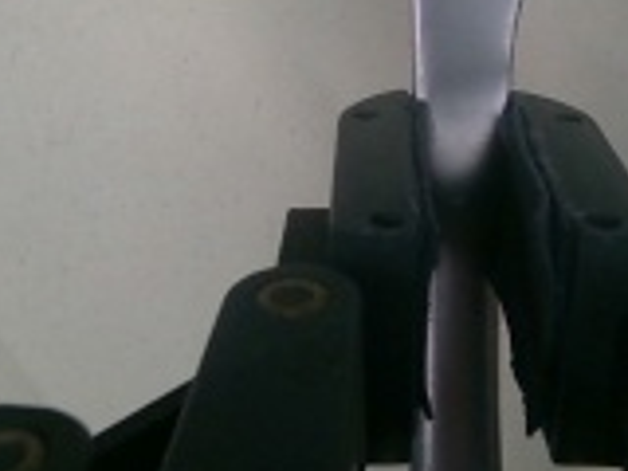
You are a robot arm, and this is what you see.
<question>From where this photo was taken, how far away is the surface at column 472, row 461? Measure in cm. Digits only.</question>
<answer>9.2</answer>
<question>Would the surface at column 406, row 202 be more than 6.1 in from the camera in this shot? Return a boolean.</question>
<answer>False</answer>
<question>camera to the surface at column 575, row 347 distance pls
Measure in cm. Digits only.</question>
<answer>7.3</answer>
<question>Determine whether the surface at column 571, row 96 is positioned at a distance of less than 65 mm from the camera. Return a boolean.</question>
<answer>False</answer>
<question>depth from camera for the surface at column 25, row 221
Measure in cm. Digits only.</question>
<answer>16.7</answer>
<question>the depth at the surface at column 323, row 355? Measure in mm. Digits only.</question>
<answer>64</answer>
